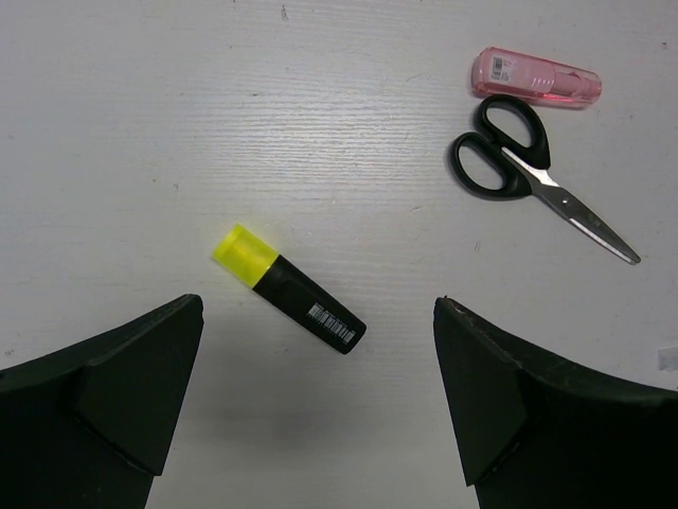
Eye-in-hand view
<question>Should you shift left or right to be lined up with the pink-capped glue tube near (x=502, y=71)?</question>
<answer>Right</answer>
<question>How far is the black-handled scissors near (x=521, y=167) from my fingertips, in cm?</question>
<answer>About 19.3 centimeters</answer>
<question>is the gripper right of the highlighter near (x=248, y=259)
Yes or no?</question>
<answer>Yes</answer>
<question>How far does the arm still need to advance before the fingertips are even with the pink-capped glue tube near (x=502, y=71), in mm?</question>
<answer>About 171 millimeters</answer>
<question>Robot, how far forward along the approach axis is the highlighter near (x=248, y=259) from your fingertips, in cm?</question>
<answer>About 7.5 centimeters</answer>
